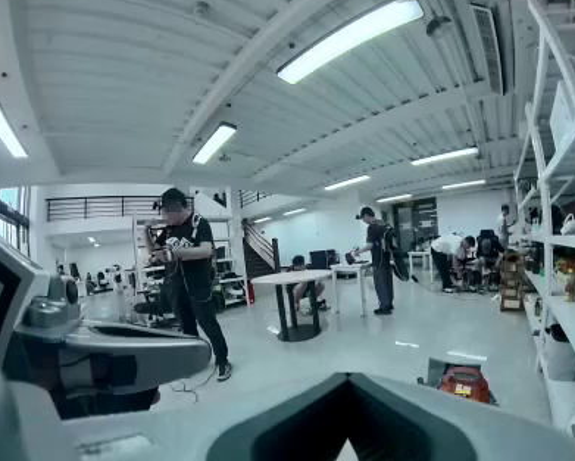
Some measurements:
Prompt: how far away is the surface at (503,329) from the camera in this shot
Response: 1.46m from the camera.

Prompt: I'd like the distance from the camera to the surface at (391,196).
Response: Roughly 4.80m.

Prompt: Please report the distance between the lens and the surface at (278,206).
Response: About 5.52m from the camera.

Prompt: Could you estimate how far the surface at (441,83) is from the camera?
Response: Roughly 2.02m from the viewpoint.

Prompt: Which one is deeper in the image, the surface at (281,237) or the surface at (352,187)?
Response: Looks like the surface at (281,237).

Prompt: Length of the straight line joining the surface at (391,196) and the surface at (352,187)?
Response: About 0.97m.

